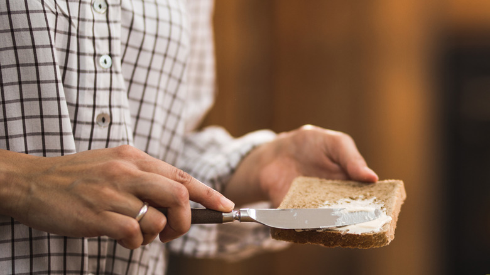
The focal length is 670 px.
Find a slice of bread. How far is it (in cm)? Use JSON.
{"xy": [337, 194], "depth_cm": 54.8}
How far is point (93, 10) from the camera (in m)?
0.516
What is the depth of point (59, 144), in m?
0.492
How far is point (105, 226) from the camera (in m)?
0.425
